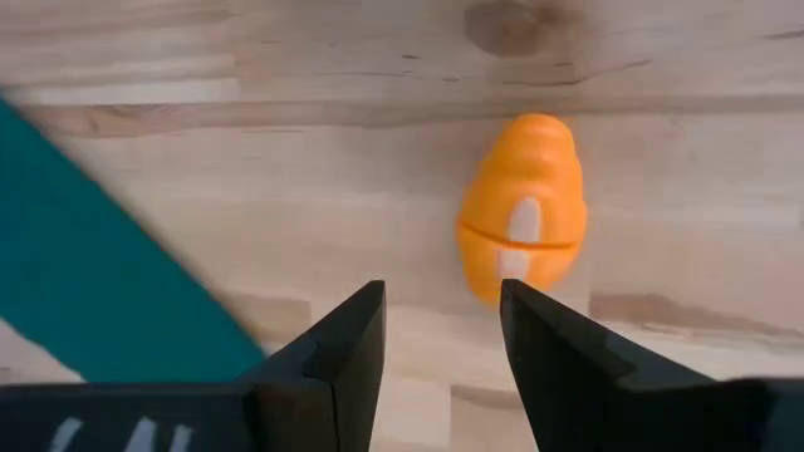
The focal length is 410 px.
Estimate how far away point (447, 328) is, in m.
0.18
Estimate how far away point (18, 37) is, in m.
0.19
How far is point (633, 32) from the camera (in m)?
0.13
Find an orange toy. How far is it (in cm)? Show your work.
Position in the image: (523, 212)
Endpoints: (457, 222), (582, 193)
Size in pixels = sqrt((582 - 457)**2 + (222 - 193)**2) = 128 px
Real size ~ 4.1 cm
Depth = focal length * real size / size in pixels = 410 * 4.1 / 128 = 13.1 cm
